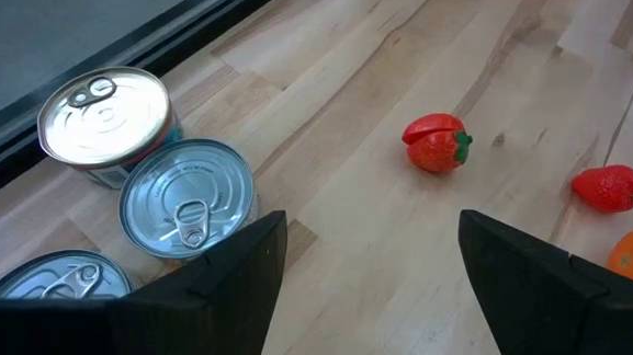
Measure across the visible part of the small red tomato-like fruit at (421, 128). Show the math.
Physical size: about 4.3 cm
Edges: (402, 133), (459, 119)
Size in pixels = sqrt((459 - 402)^2 + (133 - 119)^2) = 59 px
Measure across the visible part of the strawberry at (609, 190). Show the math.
Physical size: about 3.4 cm
Edges: (605, 166), (613, 211)
Size in pixels = sqrt((613 - 605)^2 + (211 - 166)^2) = 46 px
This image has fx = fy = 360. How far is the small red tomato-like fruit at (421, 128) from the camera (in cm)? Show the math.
Distance from the camera = focal length * physical size / size in pixels = 360 * 4.3 / 59 = 26.2 cm
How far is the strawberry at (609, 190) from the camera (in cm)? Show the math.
Distance from the camera = focal length * physical size / size in pixels = 360 * 3.4 / 46 = 26.6 cm
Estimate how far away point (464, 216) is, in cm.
10.4
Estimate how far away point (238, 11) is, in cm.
35.8
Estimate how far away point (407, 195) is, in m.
0.276
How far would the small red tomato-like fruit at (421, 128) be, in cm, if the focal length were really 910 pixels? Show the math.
Distance from the camera = focal length * physical size / size in pixels = 910 * 4.3 / 59 = 66.3 cm
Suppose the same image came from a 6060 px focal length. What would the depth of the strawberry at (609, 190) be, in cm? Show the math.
Distance from the camera = focal length * physical size / size in pixels = 6060 * 3.4 / 46 = 447.9 cm
